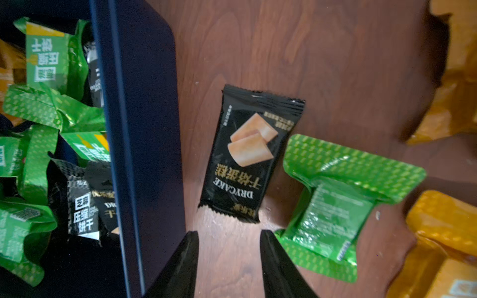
- If the arm was aimed at the black cookie packet located at column 259, row 118 but stopped at the green packet located at column 350, row 179, on which side of its target did it miss, right or left?
= right
- Suppose the green packet located at column 350, row 179 gets flicked horizontally so it leaves the picture as soon as possible. Does it go left or right?
= right
